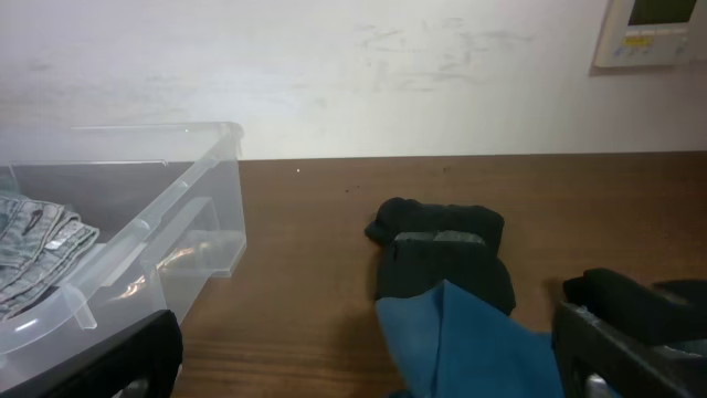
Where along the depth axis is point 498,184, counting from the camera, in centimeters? ~53 centimeters.
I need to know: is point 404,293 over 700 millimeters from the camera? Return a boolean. False
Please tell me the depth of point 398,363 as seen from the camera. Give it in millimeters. ~200 millimeters.
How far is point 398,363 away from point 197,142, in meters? ~0.30 meters.
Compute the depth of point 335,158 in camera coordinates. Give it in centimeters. ~63 centimeters.
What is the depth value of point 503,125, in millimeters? ~586 millimeters.
